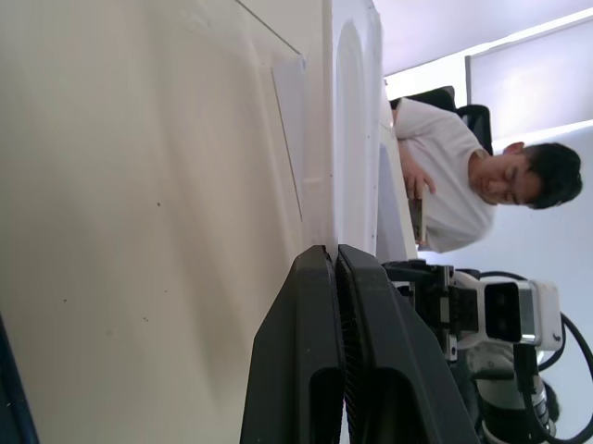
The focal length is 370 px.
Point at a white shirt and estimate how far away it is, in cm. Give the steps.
Position in the image: (435, 134)
Endpoints: (430, 105), (470, 244)
Size in the image = sqrt((470 - 430)^2 + (244 - 105)^2) = 145 px
Real size ≈ 40.2 cm
Depth = focal length * real size / size in the image = 370 * 40.2 / 145 = 102.6 cm
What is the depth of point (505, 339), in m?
0.252
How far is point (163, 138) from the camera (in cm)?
17.1
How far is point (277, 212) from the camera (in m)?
0.263
